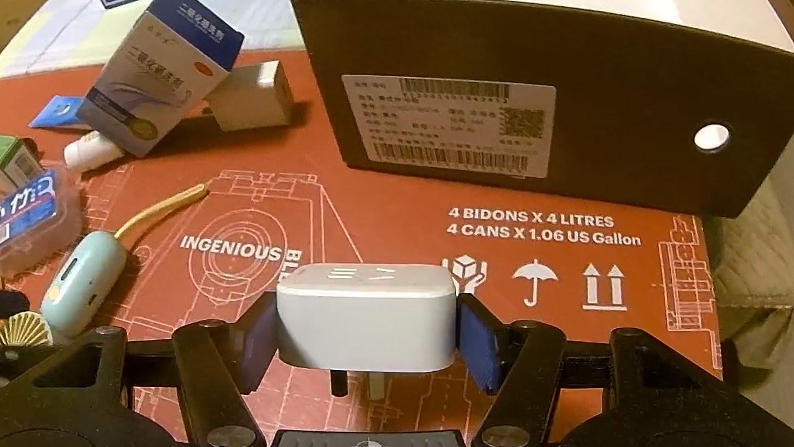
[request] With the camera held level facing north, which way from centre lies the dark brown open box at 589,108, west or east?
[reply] east
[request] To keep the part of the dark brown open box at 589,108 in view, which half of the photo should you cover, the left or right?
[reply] left
